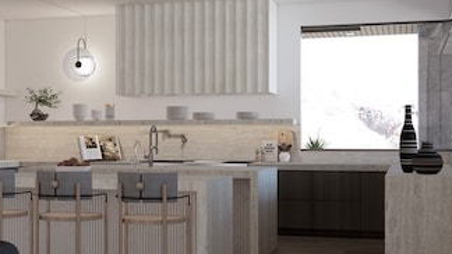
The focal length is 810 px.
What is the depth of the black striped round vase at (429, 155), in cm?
604.3
